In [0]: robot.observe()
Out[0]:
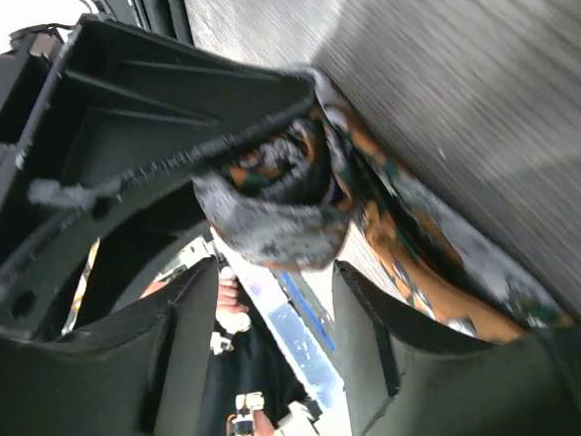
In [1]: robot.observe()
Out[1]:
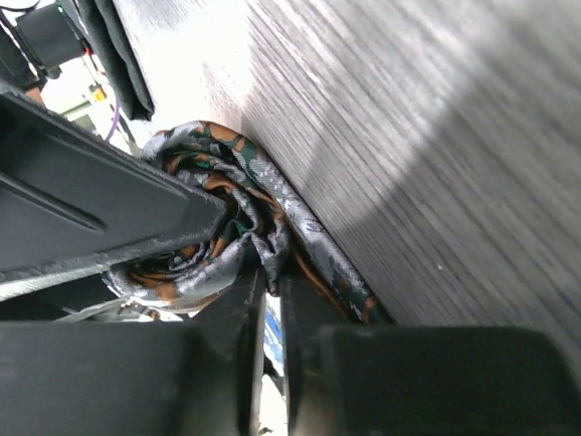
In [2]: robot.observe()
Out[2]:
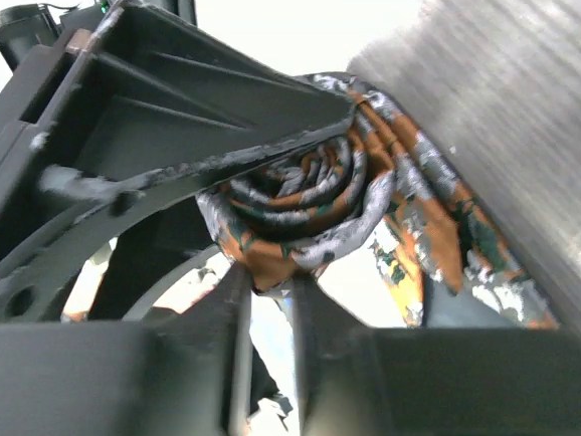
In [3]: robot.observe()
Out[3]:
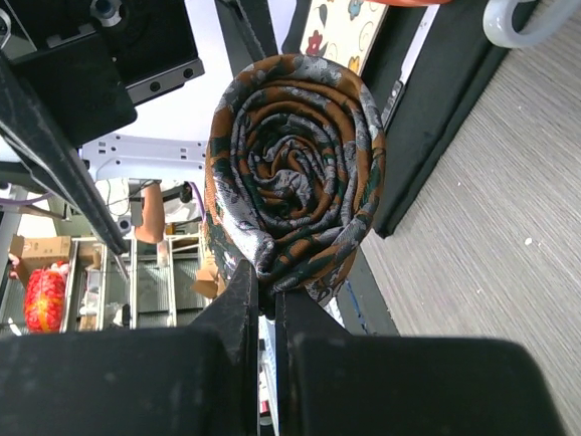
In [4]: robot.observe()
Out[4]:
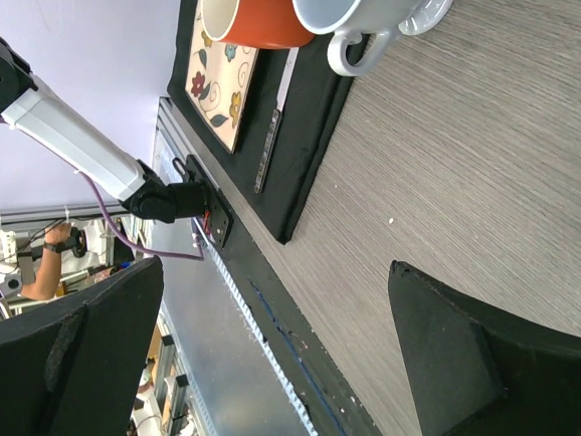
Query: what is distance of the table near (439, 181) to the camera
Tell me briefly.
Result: Somewhere near 31.6 cm.
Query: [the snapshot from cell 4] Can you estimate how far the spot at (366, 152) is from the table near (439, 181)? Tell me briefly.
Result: approx 8.4 cm
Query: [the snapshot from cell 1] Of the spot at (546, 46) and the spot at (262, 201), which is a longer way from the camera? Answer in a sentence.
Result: It would be the spot at (262, 201).
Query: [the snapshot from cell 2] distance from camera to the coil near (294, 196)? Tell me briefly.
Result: Roughly 12.9 cm from the viewpoint.
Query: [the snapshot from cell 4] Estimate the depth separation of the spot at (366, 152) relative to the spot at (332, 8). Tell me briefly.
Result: Around 9.1 cm deeper.
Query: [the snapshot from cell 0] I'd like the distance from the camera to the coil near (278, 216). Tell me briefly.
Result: About 12.2 cm.
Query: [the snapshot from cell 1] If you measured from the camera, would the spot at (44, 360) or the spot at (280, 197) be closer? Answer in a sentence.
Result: The nearer one is the spot at (44, 360).
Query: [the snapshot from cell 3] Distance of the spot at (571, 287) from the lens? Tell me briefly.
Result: Estimated at 25.2 cm.
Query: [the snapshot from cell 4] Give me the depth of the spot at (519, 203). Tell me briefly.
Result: 26.8 cm or so.
